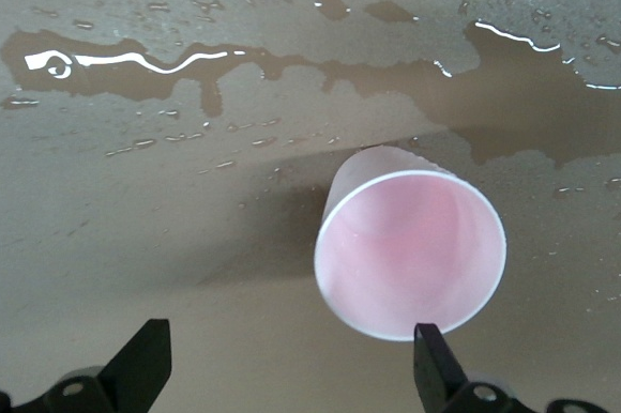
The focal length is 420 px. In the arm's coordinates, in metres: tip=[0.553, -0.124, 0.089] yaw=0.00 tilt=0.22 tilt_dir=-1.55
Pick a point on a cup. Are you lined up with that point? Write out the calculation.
Cup: at (434, 269)
Spot straight below the gripper: (301, 242)
Error right in the image ≈ 0.068 m
Error up in the image ≈ 0.007 m (measured in the arm's xy plane; from this camera angle, the point appears below the landing spot)
Image right, in the arm's axes = (cos(yaw), sin(yaw)) = (cos(0.00), sin(0.00)) = (1.000, 0.000)
Image up, in the arm's axes = (-sin(yaw), cos(yaw)) = (0.000, 1.000)
Move = error right × image right + error up × image up = 0.068 × (1.000, 0.000) + 0.007 × (0.000, 1.000) = (0.068, 0.007) m
Goal = tip + move = (0.553, -0.124) + (0.068, 0.007) = (0.621, -0.117) m
Length of the move = √(0.068² + 0.007²) = 0.068 m
Lined up (within 0.02 m)? 0.068 ≥ 0.02, so no
